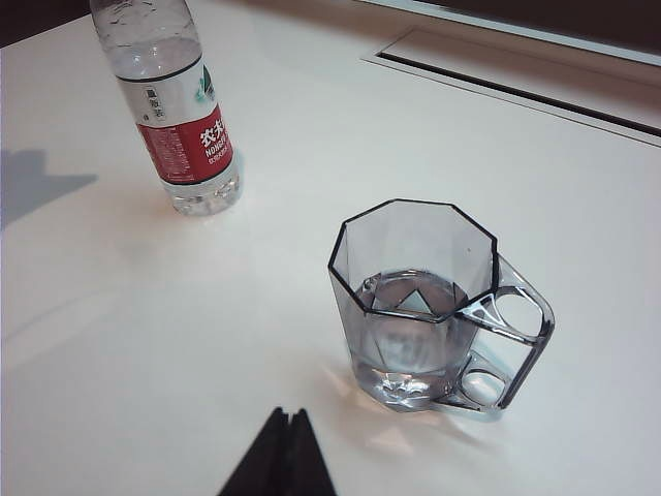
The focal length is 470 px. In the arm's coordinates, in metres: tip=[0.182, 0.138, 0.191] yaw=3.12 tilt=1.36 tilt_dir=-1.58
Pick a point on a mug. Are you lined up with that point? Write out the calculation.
Mug: at (420, 276)
Where the gripper would land, going straight down: below the image
Gap right in the image: about 0.051 m
Gap up in the image: about 0.146 m
Image right, in the arm's axes = (cos(yaw), sin(yaw)) = (cos(3.12), sin(3.12)) = (-1.000, 0.022)
Image up, in the arm's axes = (-sin(yaw), cos(yaw)) = (-0.022, -1.000)
Move = gap right * image right + gap up * image up = 0.051 * (-1.000, 0.022) + 0.146 * (-0.022, -1.000) = (-0.054, -0.145) m
Goal = tip + move = (0.182, 0.138) + (-0.054, -0.145) = (0.128, -0.007) m
Distance to move = sqrt((-0.054)^2 + (-0.145)^2) = 0.155 m
Lined up (within 0.02 m)? 0.155 >= 0.02, so no
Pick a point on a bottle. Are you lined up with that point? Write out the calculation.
Bottle: at (148, 36)
Where the gripper would land, going straight down: below the image
Gap right in the image: about -0.118 m
Gap up in the image: about 0.262 m
Image right, in the arm's axes = (cos(yaw), sin(yaw)) = (cos(3.12), sin(3.12)) = (-1.000, 0.022)
Image up, in the arm's axes = (-sin(yaw), cos(yaw)) = (-0.022, -1.000)
Move = gap right * image right + gap up * image up = -0.118 * (-1.000, 0.022) + 0.262 * (-0.022, -1.000) = (0.112, -0.265) m
Goal = tip + move = (0.182, 0.138) + (0.112, -0.265) = (0.294, -0.127) m
Distance to move = sqrt(0.112^2 + (-0.265)^2) = 0.288 m
Lined up (within 0.02 m)? 0.288 >= 0.02, so no
